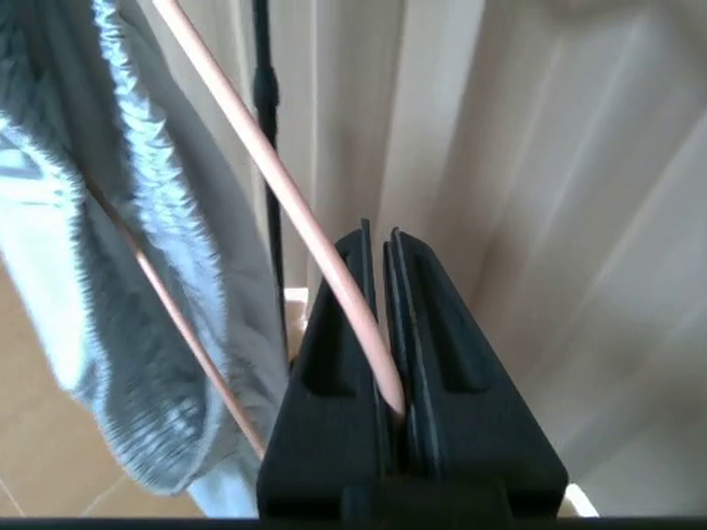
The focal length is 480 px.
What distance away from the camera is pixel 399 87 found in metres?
0.663

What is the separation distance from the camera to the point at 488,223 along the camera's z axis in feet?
2.393

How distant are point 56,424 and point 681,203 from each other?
153.9cm

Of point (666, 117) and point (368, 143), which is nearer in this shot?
point (666, 117)

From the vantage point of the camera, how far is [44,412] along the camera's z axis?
136.1 cm

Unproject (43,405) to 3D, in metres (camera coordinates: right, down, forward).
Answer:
(-0.899, 0.408, 1.377)

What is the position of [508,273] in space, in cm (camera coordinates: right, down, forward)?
(24.7, 1.3, 77.2)

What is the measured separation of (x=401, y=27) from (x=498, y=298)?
0.456 m

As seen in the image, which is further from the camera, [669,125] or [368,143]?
[368,143]

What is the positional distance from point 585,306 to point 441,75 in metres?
0.399

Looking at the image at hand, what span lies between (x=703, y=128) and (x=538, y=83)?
172 mm

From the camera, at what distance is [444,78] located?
0.621 m

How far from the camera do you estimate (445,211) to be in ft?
2.502

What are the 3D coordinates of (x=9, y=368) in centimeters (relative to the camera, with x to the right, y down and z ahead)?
(-104.6, 31.6, 144.3)

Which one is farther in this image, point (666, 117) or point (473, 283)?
point (473, 283)

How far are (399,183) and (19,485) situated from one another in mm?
1269

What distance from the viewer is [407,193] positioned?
2.586ft

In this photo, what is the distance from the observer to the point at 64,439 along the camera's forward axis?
4.325ft

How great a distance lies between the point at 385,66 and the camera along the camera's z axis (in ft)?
2.148

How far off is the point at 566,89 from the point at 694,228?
223 millimetres

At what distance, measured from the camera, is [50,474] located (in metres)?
1.260
